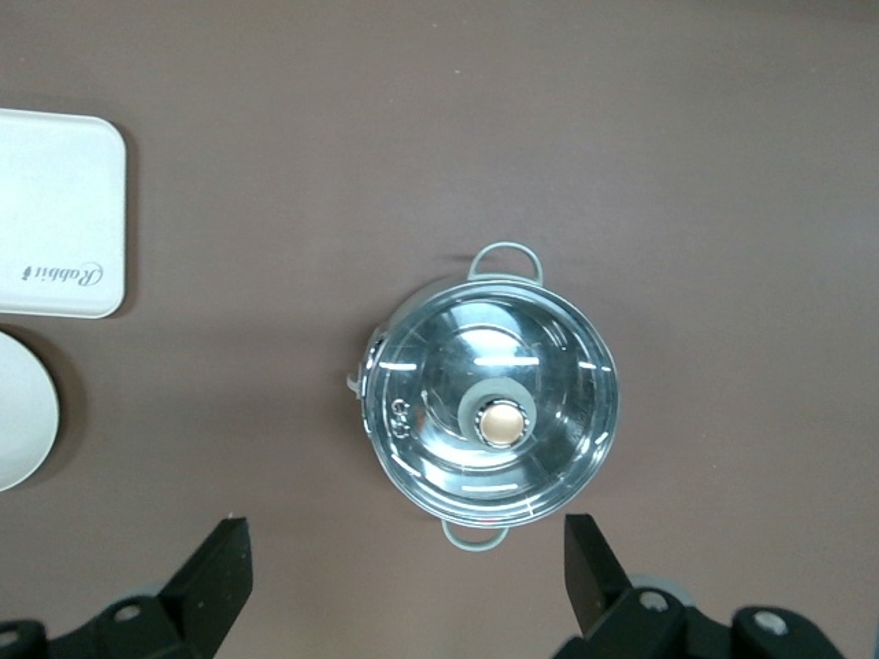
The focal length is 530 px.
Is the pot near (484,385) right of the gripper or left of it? right
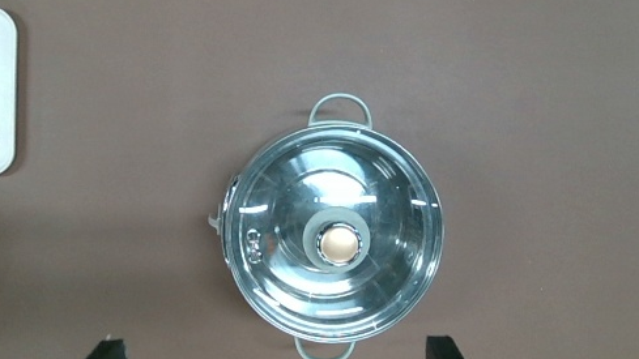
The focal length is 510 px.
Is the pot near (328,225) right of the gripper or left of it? right
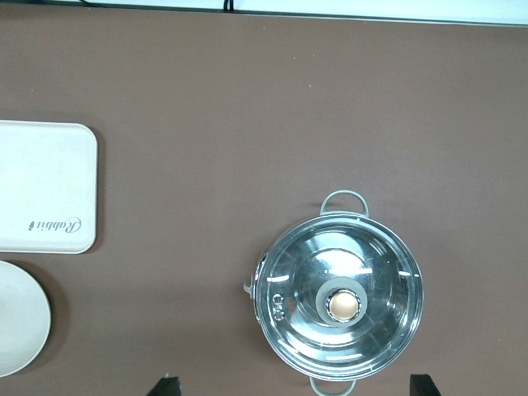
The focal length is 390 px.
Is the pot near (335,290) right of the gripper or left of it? right
